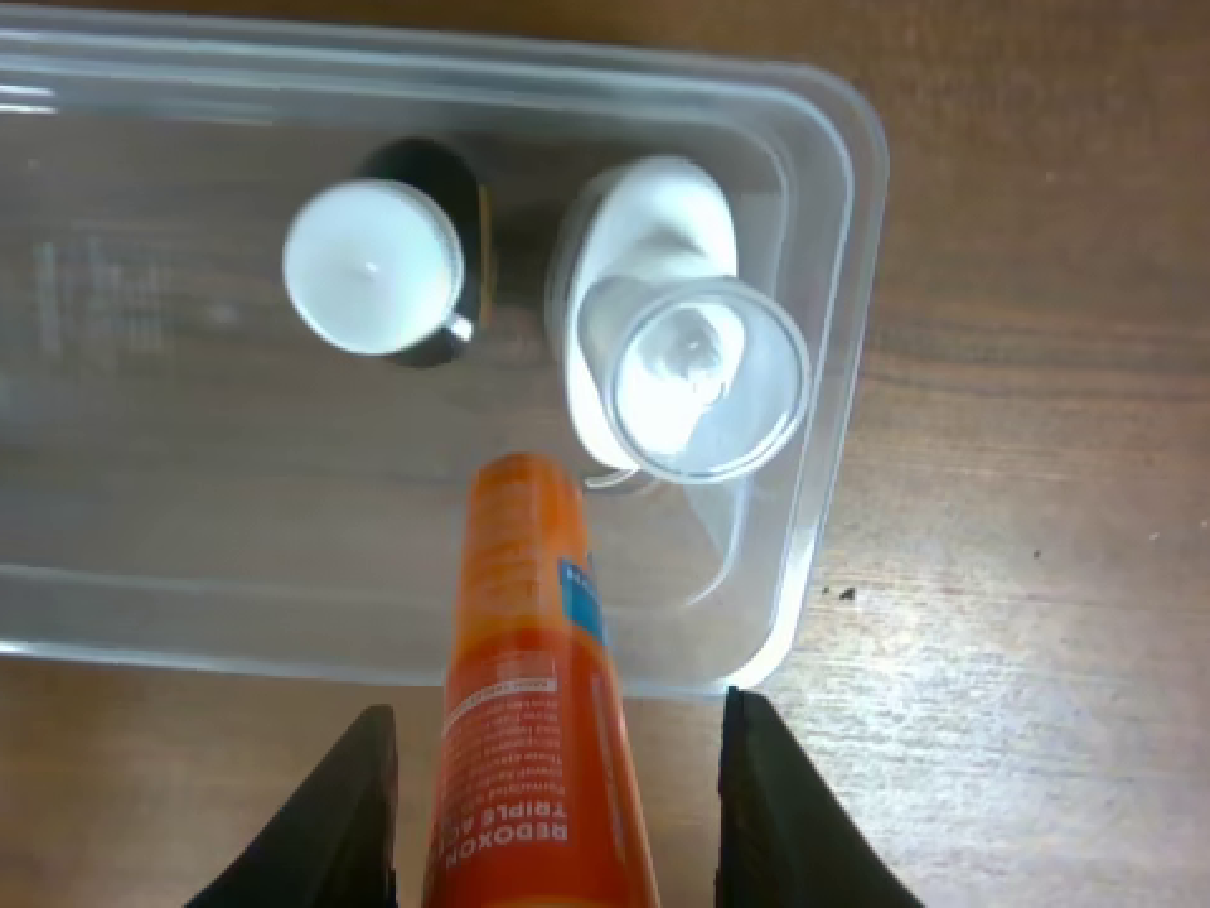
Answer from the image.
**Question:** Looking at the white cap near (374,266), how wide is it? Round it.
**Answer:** 0.03 metres

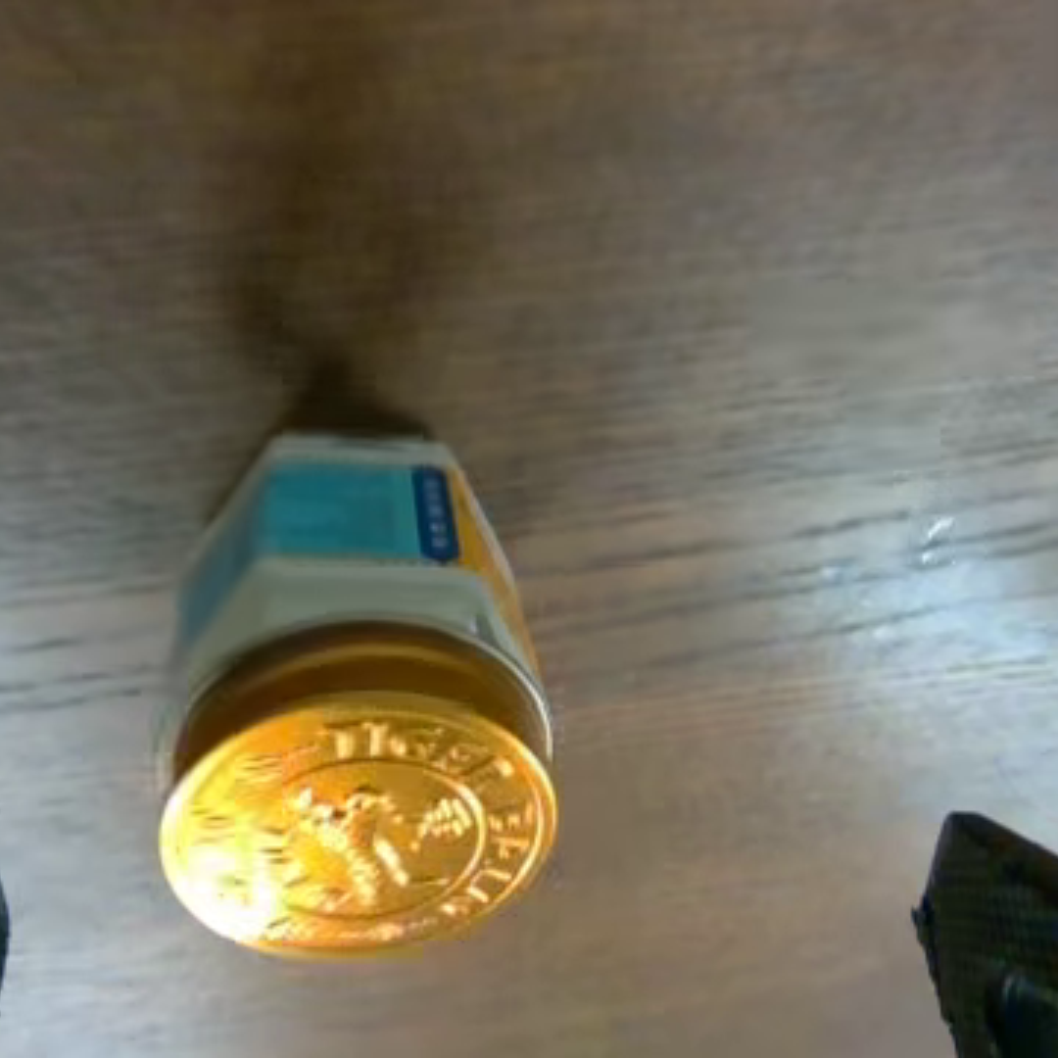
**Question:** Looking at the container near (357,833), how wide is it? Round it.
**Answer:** 0.03 metres

